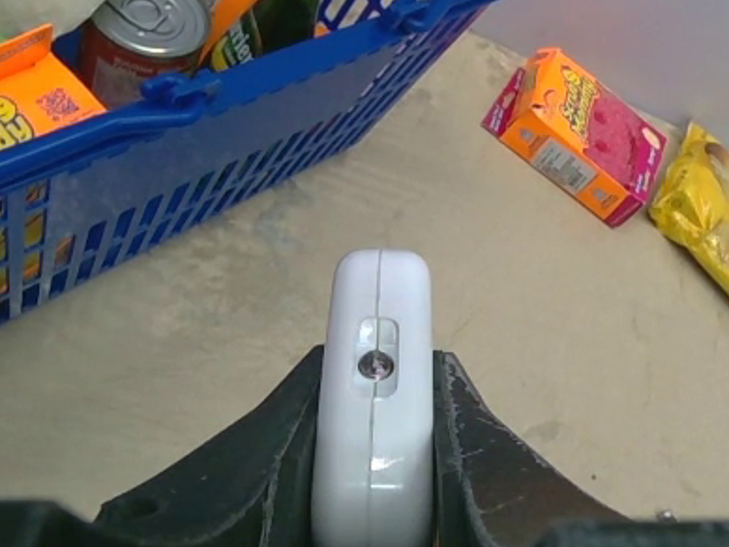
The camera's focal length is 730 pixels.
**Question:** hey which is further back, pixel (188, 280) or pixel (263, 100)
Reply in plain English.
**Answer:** Looks like pixel (188, 280).

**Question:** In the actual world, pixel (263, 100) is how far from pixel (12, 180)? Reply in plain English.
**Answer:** Looks like 127mm.

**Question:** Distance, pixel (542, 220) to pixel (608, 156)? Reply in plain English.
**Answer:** Roughly 82mm.

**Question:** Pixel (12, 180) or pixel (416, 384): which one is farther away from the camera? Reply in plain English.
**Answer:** My answer is pixel (12, 180).

